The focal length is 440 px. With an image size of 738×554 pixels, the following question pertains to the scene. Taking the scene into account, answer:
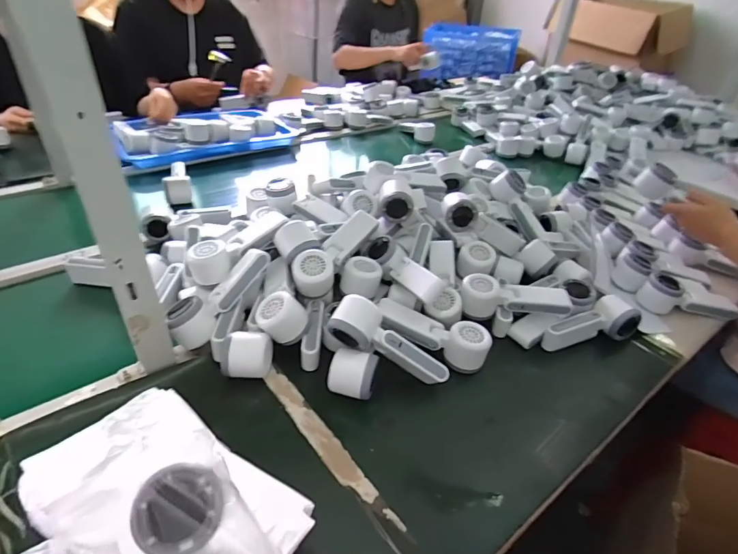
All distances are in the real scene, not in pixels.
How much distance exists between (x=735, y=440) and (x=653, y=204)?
53.0 cm

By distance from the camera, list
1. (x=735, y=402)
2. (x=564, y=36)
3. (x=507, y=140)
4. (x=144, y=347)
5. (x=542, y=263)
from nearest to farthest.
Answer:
(x=144, y=347) < (x=542, y=263) < (x=735, y=402) < (x=507, y=140) < (x=564, y=36)

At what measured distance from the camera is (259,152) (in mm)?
1254

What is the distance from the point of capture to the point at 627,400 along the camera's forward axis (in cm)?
59.9

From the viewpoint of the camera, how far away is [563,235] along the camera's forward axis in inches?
35.85

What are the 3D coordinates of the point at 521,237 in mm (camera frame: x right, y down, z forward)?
(290, -76, 835)

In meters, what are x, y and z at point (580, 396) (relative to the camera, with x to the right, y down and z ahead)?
(0.296, 0.167, 0.613)

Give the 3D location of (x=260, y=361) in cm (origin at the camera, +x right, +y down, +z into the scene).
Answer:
(-13.8, 10.7, 55.6)

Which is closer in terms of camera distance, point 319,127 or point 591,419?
point 591,419

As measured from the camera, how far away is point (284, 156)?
129.9 cm

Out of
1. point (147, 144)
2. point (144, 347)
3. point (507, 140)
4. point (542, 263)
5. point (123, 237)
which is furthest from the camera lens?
point (507, 140)

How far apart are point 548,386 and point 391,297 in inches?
10.21

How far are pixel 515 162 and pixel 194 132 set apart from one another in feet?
3.077

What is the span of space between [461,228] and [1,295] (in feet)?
2.511

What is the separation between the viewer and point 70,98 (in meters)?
0.374

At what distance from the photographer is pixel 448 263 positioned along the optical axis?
71.4 centimetres

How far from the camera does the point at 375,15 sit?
6.293 feet

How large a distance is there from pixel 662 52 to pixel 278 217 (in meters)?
2.516

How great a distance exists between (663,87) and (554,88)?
1.196 feet

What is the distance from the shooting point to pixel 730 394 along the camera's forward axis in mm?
867

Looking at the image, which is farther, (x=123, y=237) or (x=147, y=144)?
(x=147, y=144)

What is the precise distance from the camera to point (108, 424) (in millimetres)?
446

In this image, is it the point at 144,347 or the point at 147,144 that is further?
the point at 147,144
